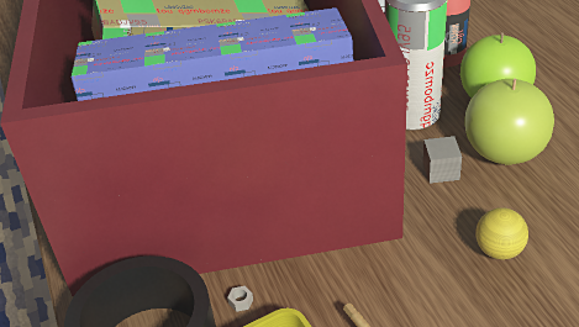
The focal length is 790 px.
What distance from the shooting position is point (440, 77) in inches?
27.42

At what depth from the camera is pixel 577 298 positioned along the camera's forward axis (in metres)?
0.571

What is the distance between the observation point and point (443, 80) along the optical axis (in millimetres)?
781

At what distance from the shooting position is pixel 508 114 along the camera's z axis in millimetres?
637

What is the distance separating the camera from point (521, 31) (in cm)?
83.7

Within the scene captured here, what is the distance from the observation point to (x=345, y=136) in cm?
54.9

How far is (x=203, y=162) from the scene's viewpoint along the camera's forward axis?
0.545 meters

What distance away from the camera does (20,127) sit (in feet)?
1.653

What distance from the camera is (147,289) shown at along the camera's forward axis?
58.1 centimetres
